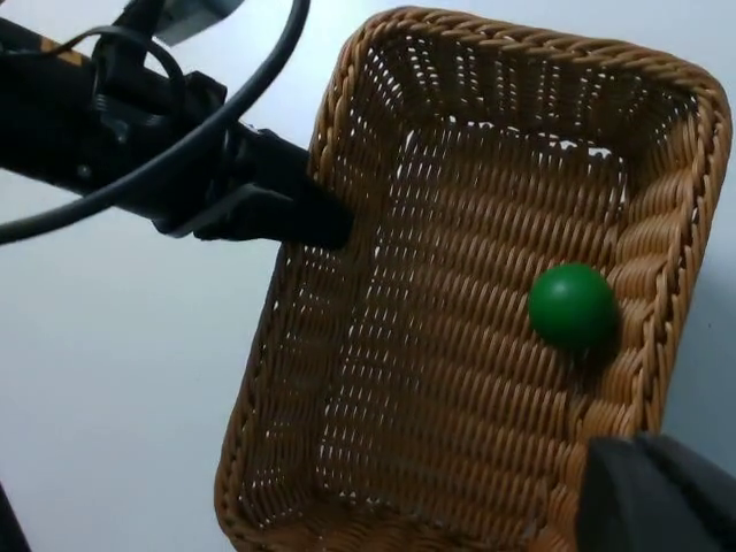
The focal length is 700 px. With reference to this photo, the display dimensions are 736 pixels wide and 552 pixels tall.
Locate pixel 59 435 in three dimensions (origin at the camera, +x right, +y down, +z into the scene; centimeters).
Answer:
(-22.5, 10.2, 51.9)

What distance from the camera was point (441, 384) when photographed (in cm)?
42.3

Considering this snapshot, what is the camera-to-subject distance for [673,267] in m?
0.32

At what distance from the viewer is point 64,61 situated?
26.6 cm

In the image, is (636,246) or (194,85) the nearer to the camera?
(194,85)

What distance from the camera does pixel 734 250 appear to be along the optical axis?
42.6 cm

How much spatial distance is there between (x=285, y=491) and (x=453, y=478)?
0.10 metres

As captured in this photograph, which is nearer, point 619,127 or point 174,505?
point 619,127

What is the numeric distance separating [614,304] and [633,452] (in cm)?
28.1

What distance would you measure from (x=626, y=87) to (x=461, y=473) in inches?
8.98

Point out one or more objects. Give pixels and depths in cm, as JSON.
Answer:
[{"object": "ball", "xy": [572, 306], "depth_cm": 36.9}, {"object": "basket", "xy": [461, 345], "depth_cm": 42.4}]

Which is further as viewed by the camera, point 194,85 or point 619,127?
point 619,127

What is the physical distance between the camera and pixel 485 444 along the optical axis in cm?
41.0

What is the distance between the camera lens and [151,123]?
281 mm

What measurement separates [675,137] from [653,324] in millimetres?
100

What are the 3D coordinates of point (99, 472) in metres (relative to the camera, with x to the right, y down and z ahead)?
(-0.189, 0.125, 0.501)

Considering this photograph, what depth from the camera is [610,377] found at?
0.36m

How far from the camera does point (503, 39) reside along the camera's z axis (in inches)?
14.08
